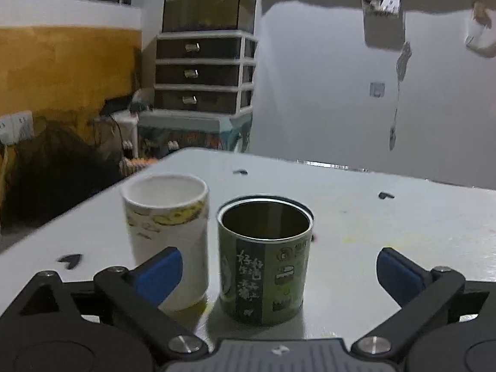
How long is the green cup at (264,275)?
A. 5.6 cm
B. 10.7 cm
B
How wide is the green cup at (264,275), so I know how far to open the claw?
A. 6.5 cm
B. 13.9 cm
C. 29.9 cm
A
